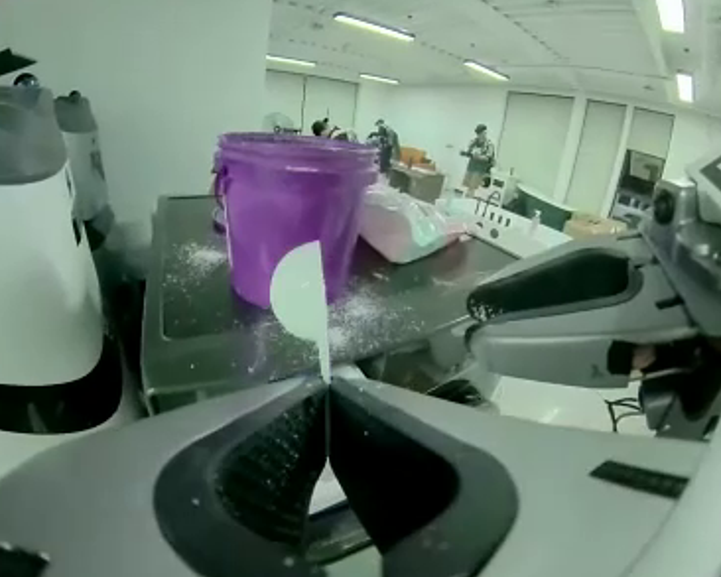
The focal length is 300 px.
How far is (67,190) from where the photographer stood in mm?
330

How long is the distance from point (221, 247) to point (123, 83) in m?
1.205

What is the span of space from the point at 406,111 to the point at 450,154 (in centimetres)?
121.2

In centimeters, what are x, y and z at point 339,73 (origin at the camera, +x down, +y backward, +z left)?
(-383.6, -448.0, 28.9)

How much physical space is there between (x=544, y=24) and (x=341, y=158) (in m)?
4.085

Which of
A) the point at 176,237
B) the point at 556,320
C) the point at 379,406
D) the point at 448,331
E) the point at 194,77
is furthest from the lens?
the point at 194,77

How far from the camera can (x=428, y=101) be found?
511.6 cm

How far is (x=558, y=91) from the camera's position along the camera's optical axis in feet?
14.102

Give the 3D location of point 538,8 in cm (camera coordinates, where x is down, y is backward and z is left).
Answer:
(-269.1, -202.1, -194.7)

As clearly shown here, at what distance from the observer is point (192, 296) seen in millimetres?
289

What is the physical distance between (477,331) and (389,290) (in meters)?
0.227

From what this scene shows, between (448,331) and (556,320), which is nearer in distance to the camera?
(556,320)

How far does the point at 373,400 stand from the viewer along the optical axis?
0.337 feet

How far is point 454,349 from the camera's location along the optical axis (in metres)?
0.342

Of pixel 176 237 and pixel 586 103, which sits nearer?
pixel 176 237

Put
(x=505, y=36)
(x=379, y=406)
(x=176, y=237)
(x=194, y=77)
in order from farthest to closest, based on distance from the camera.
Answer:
(x=505, y=36) > (x=194, y=77) > (x=176, y=237) > (x=379, y=406)

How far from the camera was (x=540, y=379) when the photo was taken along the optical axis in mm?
133

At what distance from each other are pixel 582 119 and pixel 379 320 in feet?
21.031

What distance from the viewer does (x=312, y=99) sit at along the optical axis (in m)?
4.612

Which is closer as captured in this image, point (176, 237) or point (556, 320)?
point (556, 320)

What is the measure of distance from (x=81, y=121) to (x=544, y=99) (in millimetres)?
6560

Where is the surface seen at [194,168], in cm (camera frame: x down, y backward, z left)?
(-57.5, -124.3, 81.8)

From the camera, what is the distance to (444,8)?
95.93 inches
